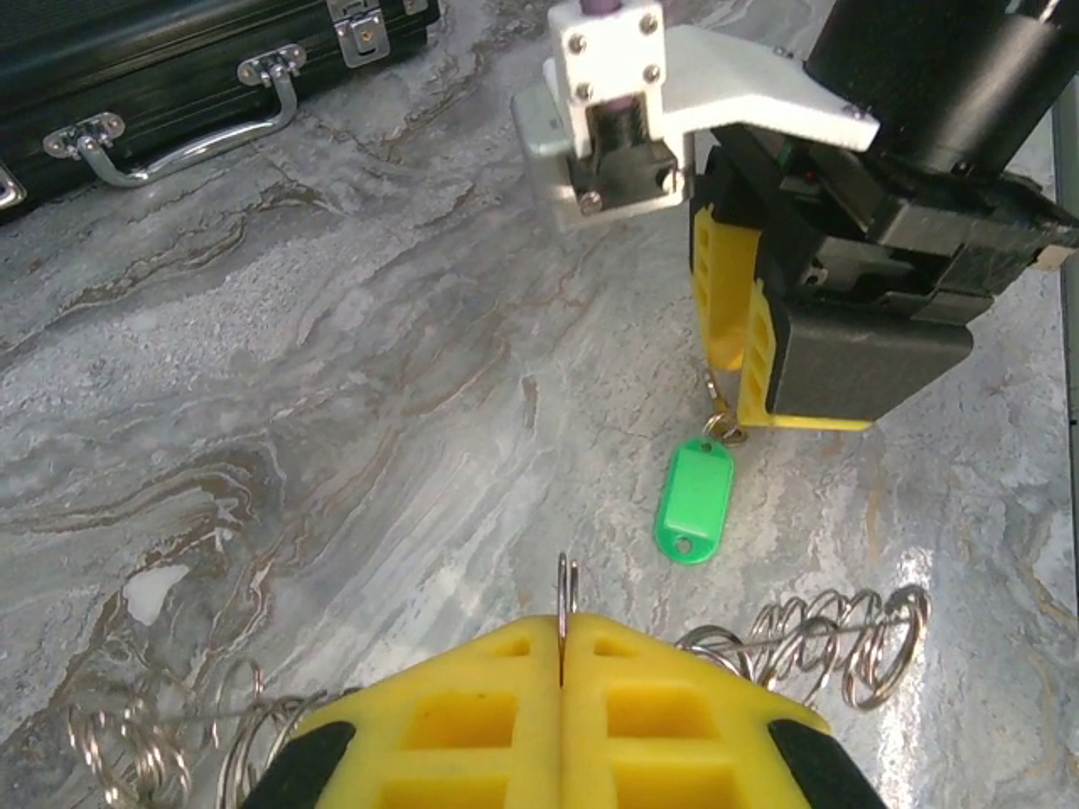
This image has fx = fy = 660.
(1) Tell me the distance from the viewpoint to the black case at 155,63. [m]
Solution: 0.308 metres
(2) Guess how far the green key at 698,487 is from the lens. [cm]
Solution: 22.8 centimetres
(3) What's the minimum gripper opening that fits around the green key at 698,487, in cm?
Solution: 2.2 centimetres
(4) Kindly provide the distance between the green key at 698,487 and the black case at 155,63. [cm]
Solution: 31.3 centimetres
